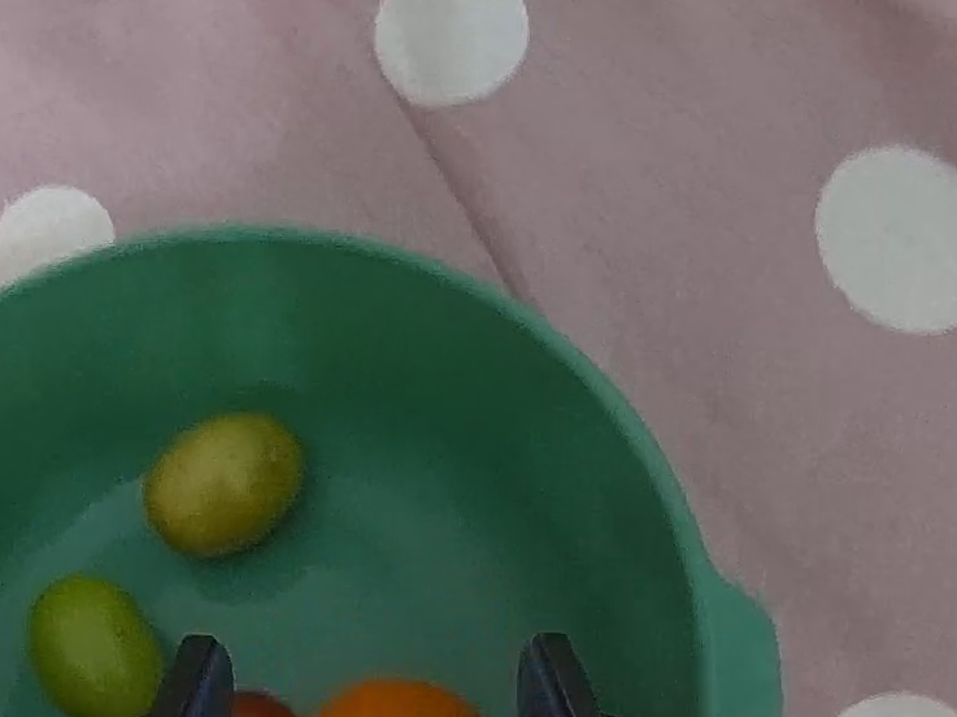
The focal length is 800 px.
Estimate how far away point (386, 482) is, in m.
0.217
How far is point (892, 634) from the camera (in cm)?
20.4
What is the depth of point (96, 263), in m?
0.189
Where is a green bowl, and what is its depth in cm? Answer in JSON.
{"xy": [255, 242], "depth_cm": 18.8}
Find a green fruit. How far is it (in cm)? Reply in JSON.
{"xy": [95, 647], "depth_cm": 18.1}
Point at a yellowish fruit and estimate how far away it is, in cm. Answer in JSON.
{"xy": [225, 485], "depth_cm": 20.4}
